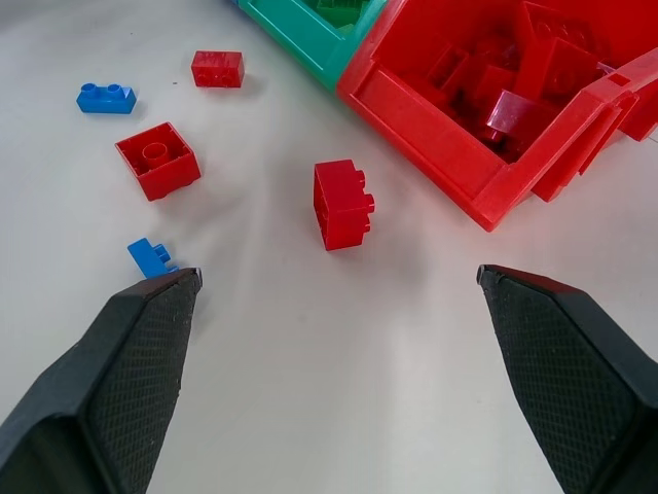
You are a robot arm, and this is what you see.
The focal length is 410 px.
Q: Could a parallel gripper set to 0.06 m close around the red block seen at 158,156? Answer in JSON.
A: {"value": true}
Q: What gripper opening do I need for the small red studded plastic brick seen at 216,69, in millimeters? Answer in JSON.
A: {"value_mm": 23}
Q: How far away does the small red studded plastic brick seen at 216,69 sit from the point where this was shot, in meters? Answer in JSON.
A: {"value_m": 0.27}
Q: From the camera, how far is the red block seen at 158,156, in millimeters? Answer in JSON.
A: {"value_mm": 225}
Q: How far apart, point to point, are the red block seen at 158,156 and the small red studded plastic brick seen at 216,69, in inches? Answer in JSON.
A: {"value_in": 3}
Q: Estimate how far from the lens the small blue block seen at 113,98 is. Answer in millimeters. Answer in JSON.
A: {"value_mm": 254}
